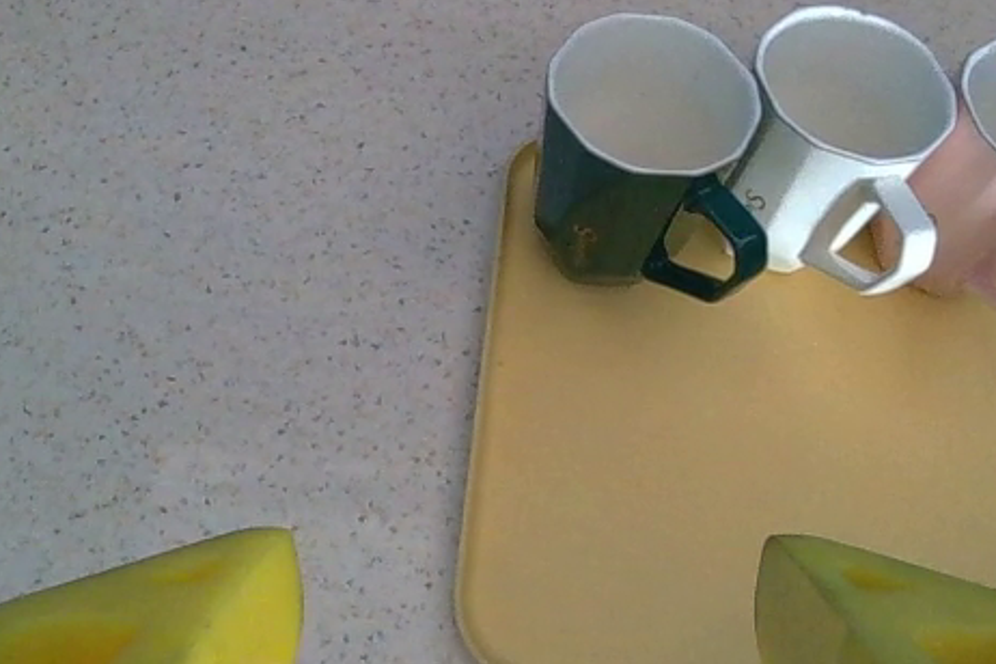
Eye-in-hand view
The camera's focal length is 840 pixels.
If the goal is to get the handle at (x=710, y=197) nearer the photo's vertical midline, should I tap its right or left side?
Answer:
right
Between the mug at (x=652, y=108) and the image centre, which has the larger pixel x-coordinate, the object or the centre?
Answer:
the object
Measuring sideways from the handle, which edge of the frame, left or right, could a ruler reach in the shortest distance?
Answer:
right
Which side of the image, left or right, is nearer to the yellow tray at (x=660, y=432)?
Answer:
right
